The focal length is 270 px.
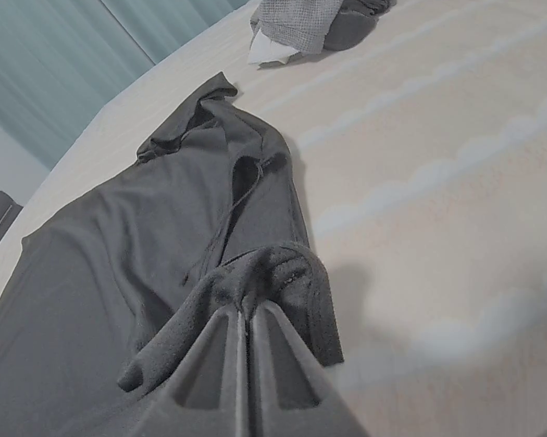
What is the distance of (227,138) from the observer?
0.695 feet

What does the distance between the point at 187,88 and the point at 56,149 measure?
2284mm

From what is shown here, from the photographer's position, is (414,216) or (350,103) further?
(350,103)

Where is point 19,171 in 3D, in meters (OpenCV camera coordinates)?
(-2.218, -0.310, 1.736)

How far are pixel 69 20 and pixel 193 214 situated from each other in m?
1.914

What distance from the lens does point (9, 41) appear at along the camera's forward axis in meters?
1.074

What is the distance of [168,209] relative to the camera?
0.220m

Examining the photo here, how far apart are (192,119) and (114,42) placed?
162.3cm

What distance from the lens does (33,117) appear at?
5.284ft

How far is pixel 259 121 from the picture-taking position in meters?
0.198

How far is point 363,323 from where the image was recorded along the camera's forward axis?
4.50 inches

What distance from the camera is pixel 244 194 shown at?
0.593ft

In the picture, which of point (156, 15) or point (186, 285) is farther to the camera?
point (156, 15)

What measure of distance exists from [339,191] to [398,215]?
3.9cm

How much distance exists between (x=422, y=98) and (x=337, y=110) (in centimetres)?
6.6

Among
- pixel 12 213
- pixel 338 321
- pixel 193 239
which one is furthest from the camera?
pixel 12 213

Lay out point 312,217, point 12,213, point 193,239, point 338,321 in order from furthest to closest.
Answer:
point 12,213 > point 193,239 > point 312,217 > point 338,321

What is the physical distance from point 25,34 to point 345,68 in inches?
86.81

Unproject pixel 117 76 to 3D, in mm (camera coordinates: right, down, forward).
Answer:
(-1021, -904, 1424)

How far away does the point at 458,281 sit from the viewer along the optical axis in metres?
0.102

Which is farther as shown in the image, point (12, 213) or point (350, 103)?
point (12, 213)

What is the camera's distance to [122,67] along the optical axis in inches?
54.23

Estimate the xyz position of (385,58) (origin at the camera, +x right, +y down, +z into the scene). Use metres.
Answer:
(0.105, -0.138, 0.206)
